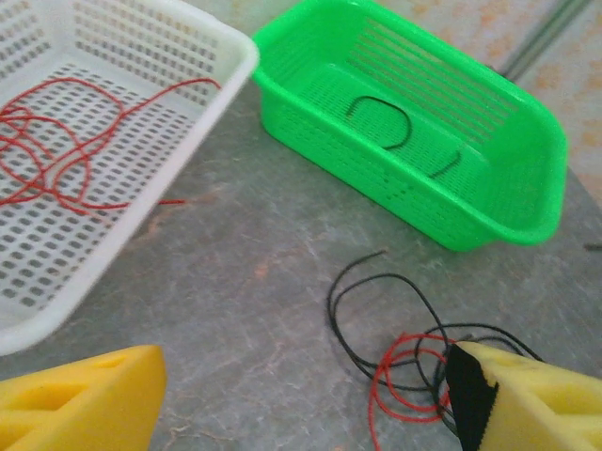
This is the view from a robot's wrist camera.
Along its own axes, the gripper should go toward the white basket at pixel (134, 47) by 7 inches to the left and 3 inches up.
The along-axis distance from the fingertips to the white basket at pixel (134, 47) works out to 15 inches.
